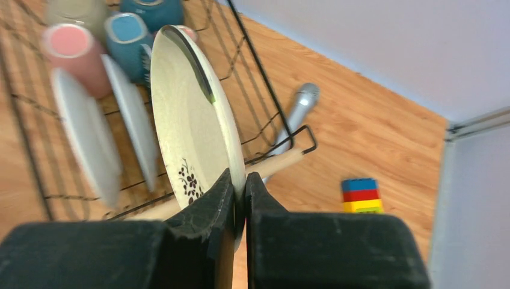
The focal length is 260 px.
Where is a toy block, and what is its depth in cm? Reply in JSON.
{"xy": [370, 206], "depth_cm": 49.7}
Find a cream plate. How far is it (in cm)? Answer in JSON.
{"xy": [83, 120], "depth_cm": 28.9}
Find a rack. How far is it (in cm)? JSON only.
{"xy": [70, 203], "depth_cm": 41.6}
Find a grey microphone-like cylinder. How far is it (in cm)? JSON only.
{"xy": [308, 91], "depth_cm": 52.0}
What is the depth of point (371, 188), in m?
0.509
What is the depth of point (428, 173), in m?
0.587
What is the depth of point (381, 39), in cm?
52.5
